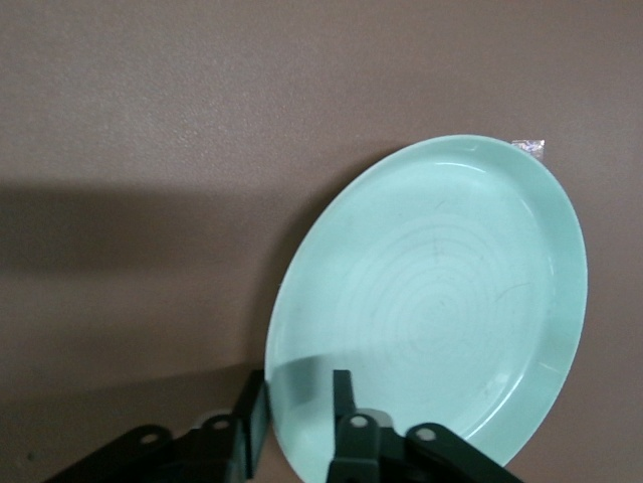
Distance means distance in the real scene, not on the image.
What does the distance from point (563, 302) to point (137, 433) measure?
206 millimetres

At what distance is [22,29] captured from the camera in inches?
4.48

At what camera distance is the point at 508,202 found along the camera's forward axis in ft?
0.593

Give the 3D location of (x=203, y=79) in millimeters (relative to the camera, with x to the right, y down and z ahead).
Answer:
(-42, -58, 135)

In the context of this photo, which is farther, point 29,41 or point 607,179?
point 607,179

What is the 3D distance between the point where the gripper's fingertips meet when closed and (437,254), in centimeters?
8.4

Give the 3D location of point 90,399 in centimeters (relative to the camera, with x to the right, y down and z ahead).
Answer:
(-8.5, 5.6, 14.0)

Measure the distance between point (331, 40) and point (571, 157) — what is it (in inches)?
6.03

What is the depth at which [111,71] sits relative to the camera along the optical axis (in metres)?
0.124

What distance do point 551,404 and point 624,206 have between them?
13.4cm

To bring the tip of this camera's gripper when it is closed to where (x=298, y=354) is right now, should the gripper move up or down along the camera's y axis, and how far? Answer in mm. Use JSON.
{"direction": "up", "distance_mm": 19}

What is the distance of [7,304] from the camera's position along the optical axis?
0.410ft

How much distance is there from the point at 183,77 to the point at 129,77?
1.7cm

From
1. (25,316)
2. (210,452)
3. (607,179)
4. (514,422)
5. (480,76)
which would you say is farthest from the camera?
(607,179)

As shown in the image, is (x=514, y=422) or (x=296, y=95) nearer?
(x=296, y=95)

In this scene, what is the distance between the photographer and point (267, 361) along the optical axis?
5.85 inches

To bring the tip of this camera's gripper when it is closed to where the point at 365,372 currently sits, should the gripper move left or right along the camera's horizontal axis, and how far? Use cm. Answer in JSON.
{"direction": "right", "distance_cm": 2.8}

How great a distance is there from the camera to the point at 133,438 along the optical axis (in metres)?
0.109

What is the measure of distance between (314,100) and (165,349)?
11.2 centimetres

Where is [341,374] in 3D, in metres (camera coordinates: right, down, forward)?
(0.006, 0.051, 0.153)

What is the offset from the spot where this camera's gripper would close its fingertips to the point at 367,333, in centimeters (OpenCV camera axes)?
(2.8, -2.5, 0.2)

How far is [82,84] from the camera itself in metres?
0.122

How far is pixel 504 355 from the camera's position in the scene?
20.3 centimetres

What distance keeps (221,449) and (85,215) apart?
0.087 metres

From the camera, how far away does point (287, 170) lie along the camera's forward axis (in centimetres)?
15.3

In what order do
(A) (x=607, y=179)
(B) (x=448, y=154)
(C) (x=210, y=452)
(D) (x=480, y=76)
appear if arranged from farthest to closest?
(A) (x=607, y=179) > (D) (x=480, y=76) > (B) (x=448, y=154) > (C) (x=210, y=452)
